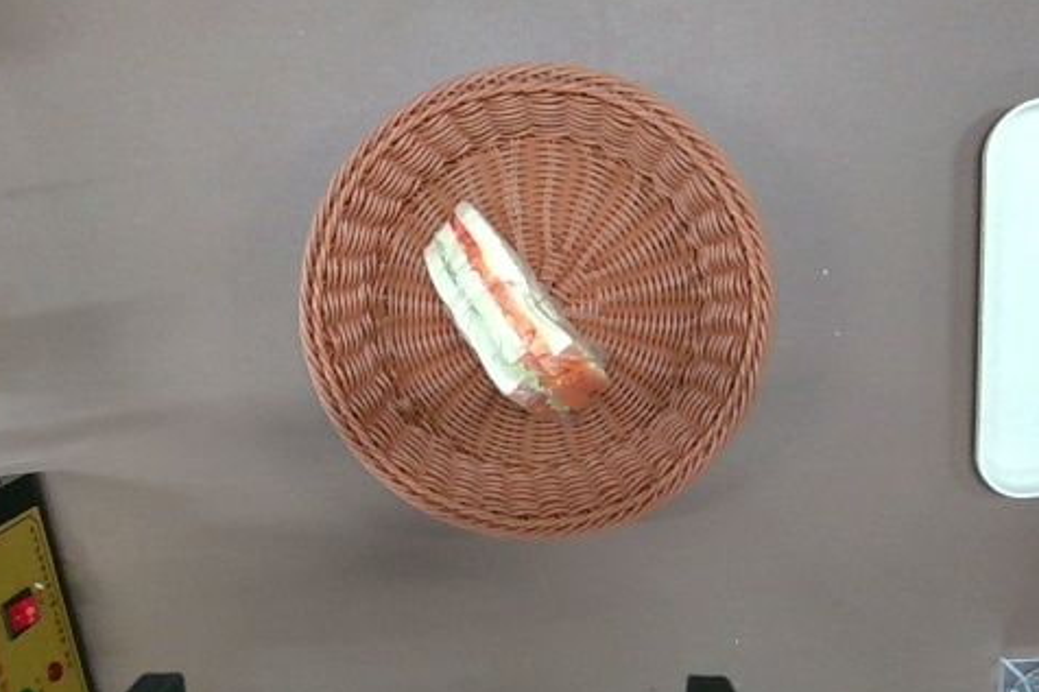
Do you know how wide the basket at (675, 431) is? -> 29.3 cm
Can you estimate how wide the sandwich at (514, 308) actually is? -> 5.3 cm
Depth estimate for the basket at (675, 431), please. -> 56.2 cm
